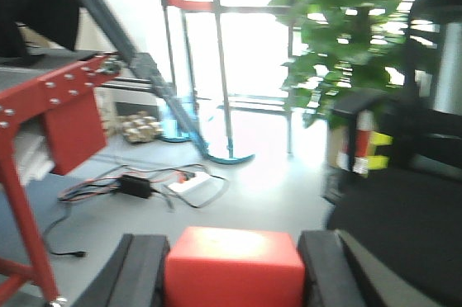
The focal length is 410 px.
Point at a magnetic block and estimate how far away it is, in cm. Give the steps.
Pixel: (235, 281)
Edges: (165, 292), (301, 295)
Size in pixels = sqrt((301 - 165)**2 + (295 - 292)**2) = 136 px
Real size ~ 3.1 cm
Distance from the camera = focal length * real size / size in pixels = 410 * 3.1 / 136 = 9.3 cm
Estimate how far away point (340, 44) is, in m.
1.577
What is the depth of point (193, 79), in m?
2.122
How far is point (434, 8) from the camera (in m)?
1.095
